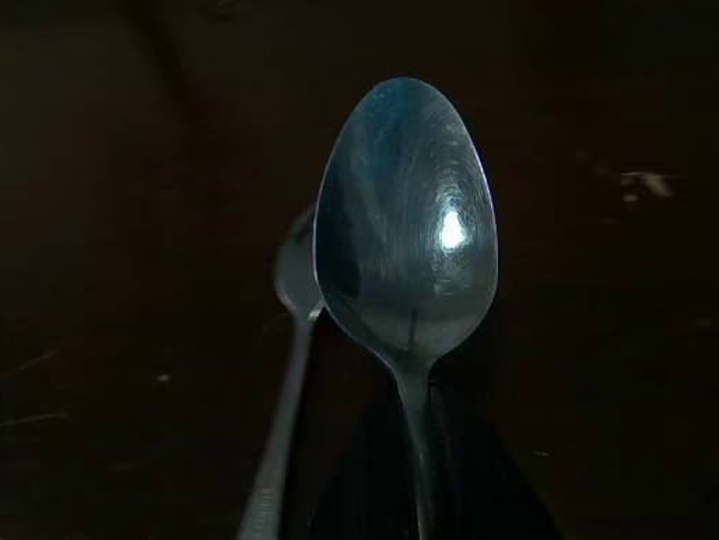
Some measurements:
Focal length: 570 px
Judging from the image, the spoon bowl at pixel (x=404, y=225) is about 0.06 meters long.
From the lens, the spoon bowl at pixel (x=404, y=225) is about 0.12 meters away.
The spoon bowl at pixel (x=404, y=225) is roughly 0.04 meters across.
